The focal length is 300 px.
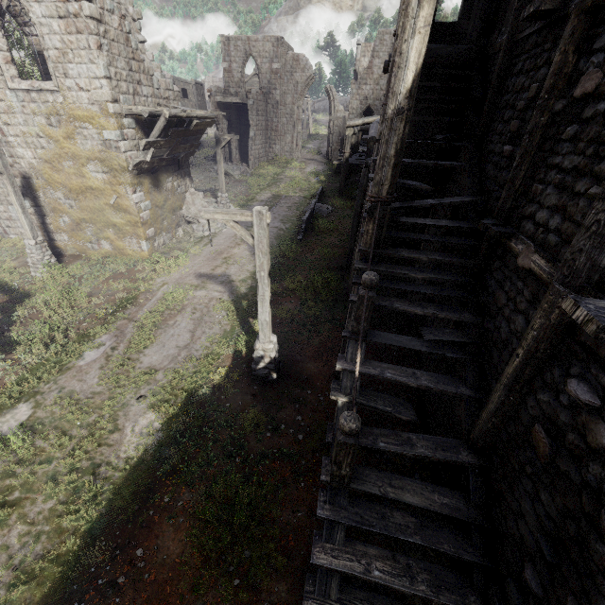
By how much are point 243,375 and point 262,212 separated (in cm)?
484

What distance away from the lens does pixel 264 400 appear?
819cm

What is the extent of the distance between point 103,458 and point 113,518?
52.5 inches

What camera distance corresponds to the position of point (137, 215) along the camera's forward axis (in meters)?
13.9

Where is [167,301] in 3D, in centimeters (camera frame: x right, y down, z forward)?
(-512, -5, 1151)

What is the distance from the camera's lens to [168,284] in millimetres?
12820

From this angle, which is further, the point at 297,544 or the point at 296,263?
the point at 296,263

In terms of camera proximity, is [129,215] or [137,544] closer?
[137,544]

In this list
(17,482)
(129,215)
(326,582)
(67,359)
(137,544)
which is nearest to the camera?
(326,582)

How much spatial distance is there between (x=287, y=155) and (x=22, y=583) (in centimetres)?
3616

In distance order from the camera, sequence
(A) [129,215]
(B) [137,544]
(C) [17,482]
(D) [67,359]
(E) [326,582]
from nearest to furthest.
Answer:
1. (E) [326,582]
2. (B) [137,544]
3. (C) [17,482]
4. (D) [67,359]
5. (A) [129,215]

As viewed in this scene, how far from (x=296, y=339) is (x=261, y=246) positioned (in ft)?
14.2

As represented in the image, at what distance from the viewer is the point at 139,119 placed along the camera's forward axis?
1331 cm

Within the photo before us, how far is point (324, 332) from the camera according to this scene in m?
10.7

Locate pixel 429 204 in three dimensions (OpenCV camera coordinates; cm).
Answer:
(265, -204, 630)

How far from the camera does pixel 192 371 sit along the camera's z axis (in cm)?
883

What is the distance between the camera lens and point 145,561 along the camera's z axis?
5227mm

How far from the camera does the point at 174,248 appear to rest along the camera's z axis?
16.0 m

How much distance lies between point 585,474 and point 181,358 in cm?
873

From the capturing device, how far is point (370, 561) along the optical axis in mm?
4145

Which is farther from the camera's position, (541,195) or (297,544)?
(297,544)

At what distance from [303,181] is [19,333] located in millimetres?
22350

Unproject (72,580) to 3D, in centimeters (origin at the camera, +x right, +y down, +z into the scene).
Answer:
(-378, 457, 497)
